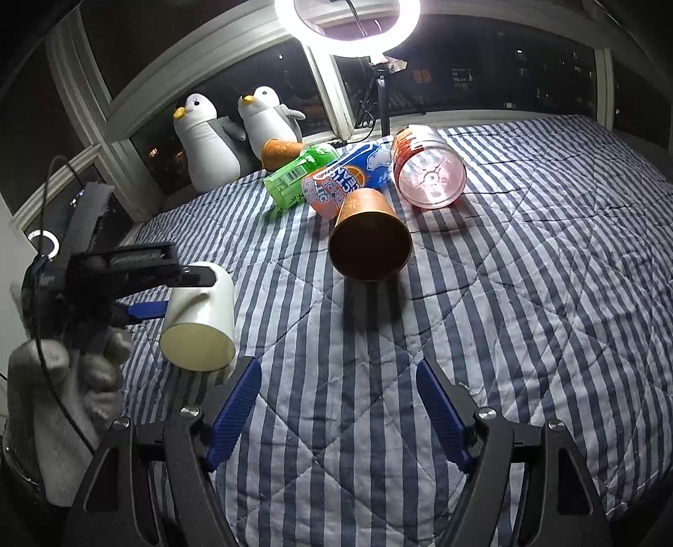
1. Tell me the distance from the camera to point <124, 217>.
68.1 cm.
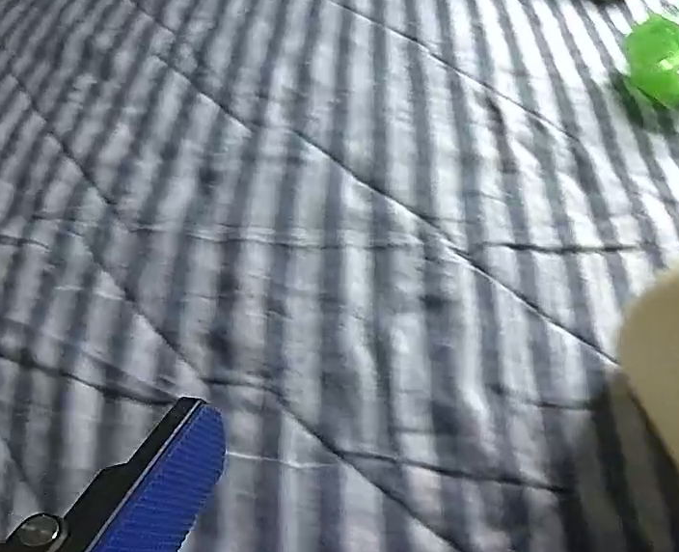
2. Tell me the distance from the camera to point <120, 435>.
21.2 cm.
